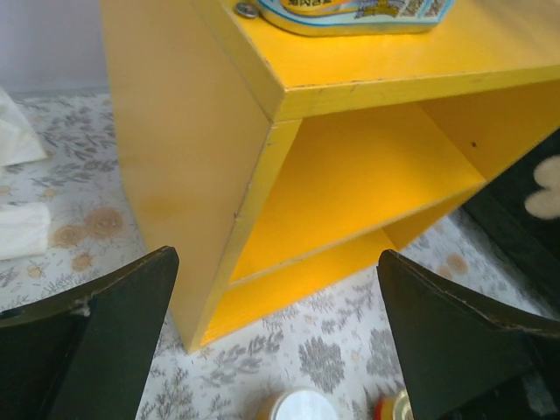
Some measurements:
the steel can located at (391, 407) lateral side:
right
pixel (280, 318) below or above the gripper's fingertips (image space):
below
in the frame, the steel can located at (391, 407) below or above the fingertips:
below
